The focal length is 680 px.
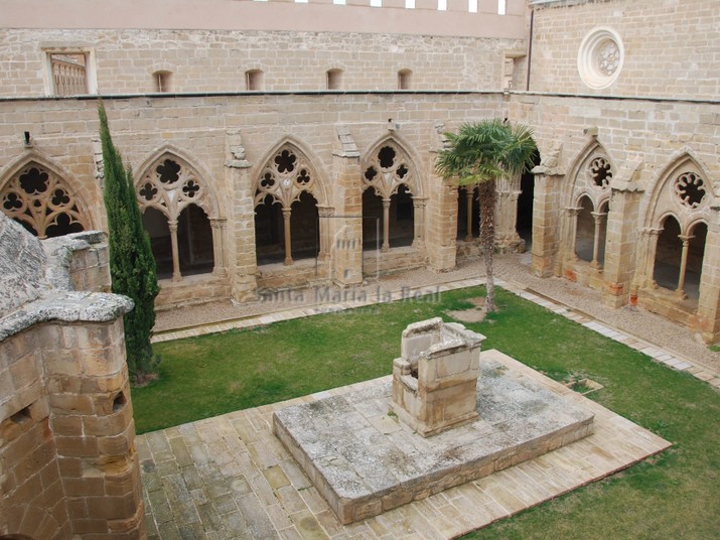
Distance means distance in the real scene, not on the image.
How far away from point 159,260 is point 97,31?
591 cm

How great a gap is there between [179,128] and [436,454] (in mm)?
8498

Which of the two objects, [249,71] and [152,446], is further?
[249,71]

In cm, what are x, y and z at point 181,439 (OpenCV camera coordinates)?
(-247, 236, 942)

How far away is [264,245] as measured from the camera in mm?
19203

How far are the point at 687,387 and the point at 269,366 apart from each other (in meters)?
6.79

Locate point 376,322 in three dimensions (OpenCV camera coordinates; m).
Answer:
(0.32, 1.05, 13.59)

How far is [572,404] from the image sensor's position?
9784 mm

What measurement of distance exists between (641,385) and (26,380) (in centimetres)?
925

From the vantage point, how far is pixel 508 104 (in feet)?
55.9

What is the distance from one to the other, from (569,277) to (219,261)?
7986 mm

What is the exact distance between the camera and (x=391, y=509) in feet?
26.2

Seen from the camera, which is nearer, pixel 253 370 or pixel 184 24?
pixel 253 370

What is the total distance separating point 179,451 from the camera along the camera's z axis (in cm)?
914

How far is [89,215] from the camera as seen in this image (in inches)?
519

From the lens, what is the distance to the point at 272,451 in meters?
9.16

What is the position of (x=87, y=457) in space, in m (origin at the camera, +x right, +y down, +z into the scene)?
(-2.16, 1.49, 5.36)

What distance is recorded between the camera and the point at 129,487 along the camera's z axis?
5525 millimetres

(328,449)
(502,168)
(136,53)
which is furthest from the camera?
(136,53)

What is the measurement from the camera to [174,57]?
17648 millimetres

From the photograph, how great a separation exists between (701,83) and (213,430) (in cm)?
1446

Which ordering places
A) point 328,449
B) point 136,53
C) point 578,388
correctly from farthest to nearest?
point 136,53 > point 578,388 > point 328,449

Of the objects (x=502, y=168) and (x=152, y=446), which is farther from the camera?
(x=502, y=168)
